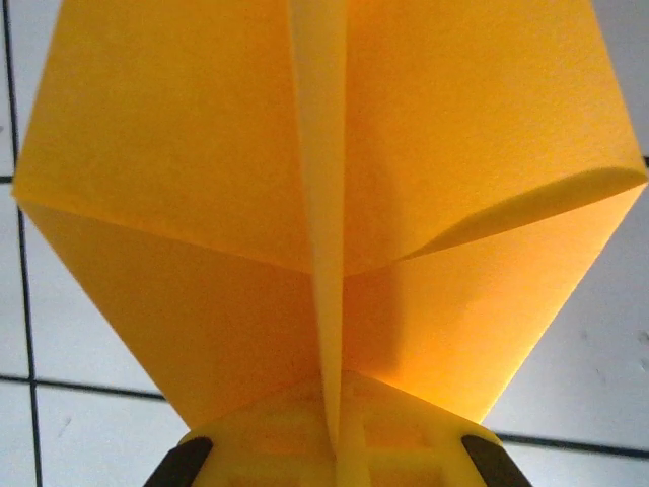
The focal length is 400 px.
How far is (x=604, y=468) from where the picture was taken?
0.141 metres

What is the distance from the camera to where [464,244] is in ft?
0.298

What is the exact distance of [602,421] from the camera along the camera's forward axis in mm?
140

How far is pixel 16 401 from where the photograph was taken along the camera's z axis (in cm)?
20.2

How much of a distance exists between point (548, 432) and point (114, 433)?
18.9 cm

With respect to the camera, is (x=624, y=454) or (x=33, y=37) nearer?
(x=624, y=454)

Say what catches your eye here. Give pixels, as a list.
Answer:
- orange-yellow paper plane (203,172)

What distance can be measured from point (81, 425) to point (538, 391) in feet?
0.675

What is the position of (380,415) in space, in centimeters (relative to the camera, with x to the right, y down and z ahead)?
(1.0, 3.0, 7.1)

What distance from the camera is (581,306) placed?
13.8cm

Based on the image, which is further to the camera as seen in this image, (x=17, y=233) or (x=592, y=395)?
(x=17, y=233)

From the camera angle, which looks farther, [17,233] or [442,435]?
[17,233]

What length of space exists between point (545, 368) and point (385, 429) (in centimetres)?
10.1

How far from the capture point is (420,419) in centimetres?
6.9

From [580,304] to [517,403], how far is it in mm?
42

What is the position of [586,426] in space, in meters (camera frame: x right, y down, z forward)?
(0.093, 0.064, 0.141)

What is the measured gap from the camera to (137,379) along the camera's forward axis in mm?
184

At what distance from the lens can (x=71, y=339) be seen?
0.625ft
